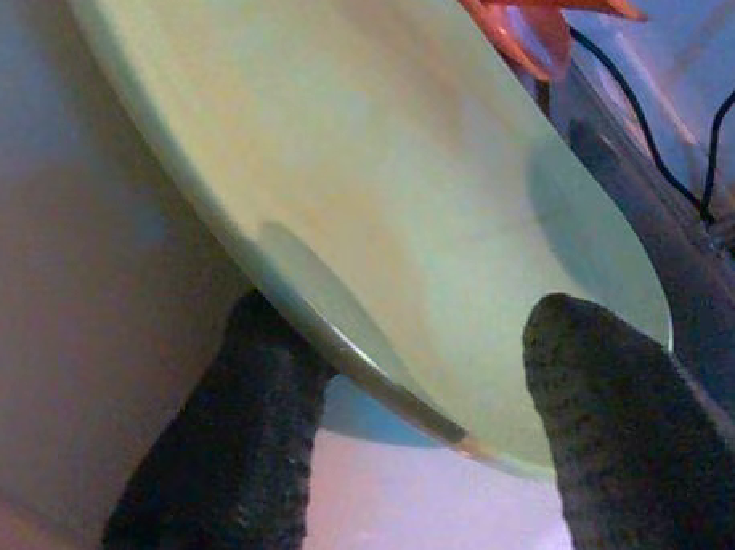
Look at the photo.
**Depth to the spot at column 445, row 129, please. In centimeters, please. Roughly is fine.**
Approx. 21 cm.

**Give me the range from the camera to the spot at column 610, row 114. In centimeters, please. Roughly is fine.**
Approx. 52 cm.

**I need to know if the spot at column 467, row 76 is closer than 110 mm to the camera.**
No.

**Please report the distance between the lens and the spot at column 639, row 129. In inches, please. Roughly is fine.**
Approx. 22 in.

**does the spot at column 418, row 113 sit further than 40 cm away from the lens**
No.

